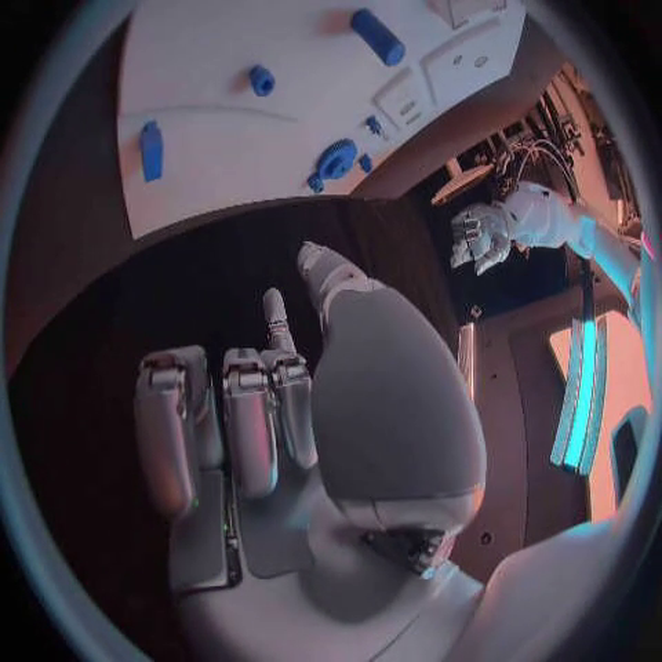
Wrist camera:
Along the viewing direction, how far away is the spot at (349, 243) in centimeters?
87.6 centimetres
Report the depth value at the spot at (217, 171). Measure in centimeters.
12.7 centimetres
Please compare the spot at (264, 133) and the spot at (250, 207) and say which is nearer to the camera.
the spot at (264, 133)
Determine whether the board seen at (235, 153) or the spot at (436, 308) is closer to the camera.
the board seen at (235, 153)
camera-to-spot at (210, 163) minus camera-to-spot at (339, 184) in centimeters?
-18.6 centimetres
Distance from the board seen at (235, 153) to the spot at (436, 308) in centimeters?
190.2 centimetres
